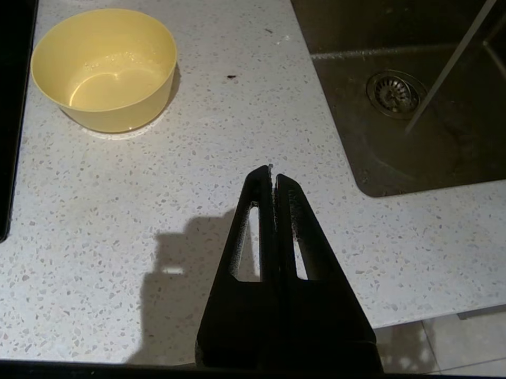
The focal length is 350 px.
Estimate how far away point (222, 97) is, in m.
0.343
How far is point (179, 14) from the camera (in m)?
0.390
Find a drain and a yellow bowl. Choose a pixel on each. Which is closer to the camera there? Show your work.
Drain: pixel (396, 91), depth ≈ 64.0 cm
Yellow bowl: pixel (105, 53), depth ≈ 34.7 cm
Depths: 34.7 < 64.0
Closer: yellow bowl
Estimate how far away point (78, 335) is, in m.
0.244
